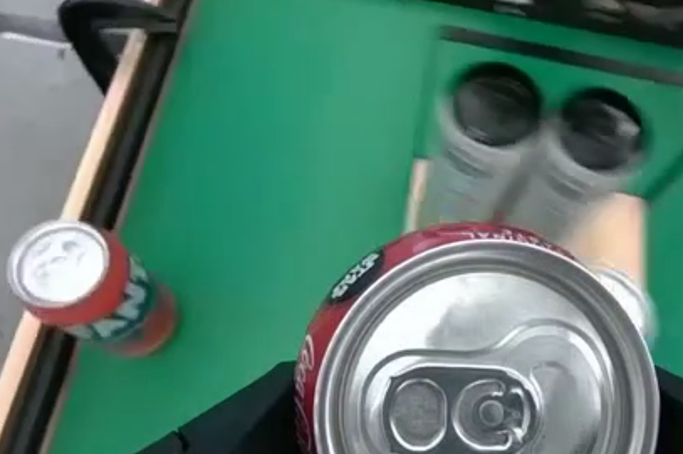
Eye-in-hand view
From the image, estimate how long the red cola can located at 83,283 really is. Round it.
Probably 0.12 meters.
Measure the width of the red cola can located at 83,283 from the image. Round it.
I'd say 0.06 meters.
